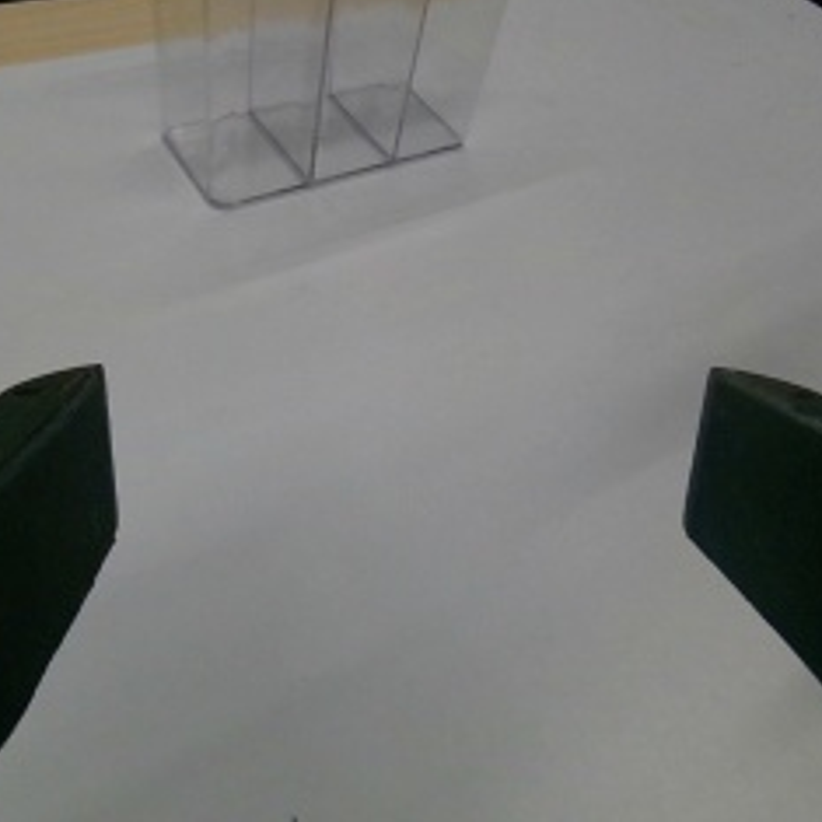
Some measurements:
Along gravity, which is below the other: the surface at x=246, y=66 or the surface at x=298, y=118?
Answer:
The surface at x=298, y=118.
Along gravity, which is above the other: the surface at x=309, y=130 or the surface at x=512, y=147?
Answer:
The surface at x=309, y=130.
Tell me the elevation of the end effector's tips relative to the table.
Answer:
0.111 m.
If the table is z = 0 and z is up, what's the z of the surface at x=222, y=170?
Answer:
0.017 m.
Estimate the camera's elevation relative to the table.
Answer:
0.199 m.
